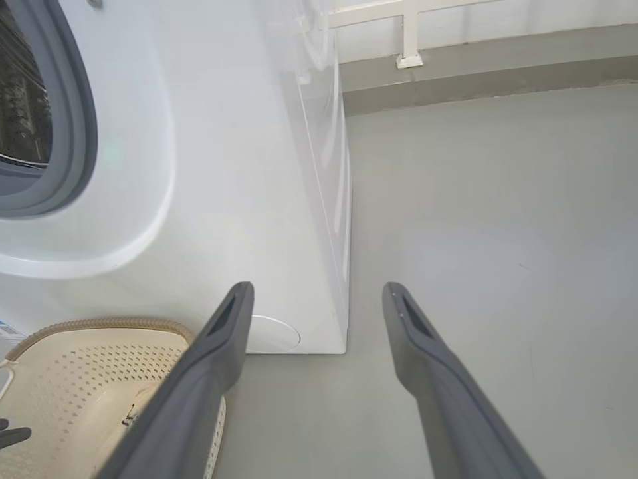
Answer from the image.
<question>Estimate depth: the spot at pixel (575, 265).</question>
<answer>493 millimeters</answer>
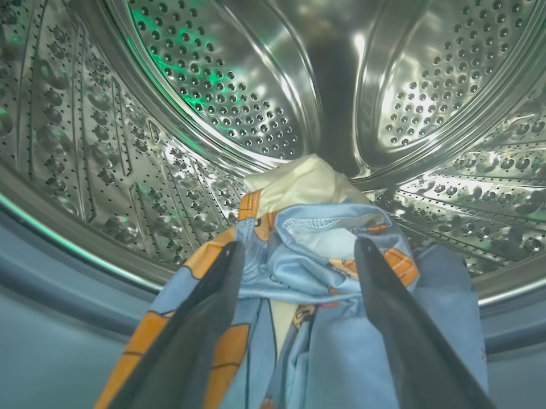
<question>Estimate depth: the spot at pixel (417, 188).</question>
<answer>316 millimeters</answer>
